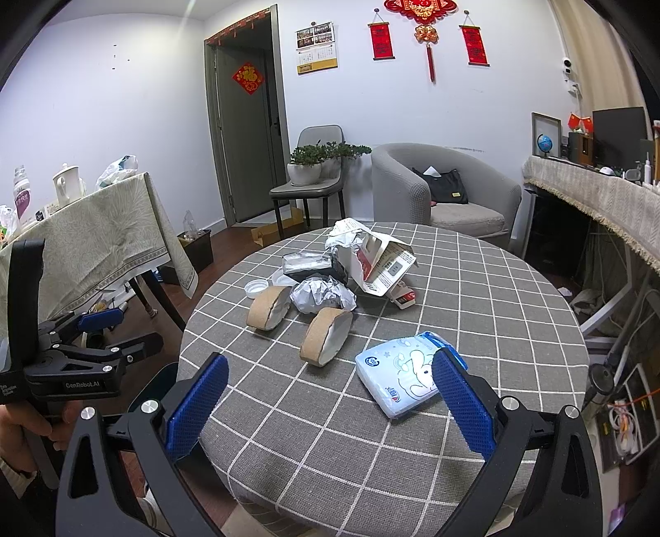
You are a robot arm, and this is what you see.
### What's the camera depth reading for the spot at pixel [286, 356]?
213mm.

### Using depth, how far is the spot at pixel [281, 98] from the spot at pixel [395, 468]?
2117mm.

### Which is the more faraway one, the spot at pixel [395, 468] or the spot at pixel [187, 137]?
The spot at pixel [187, 137].

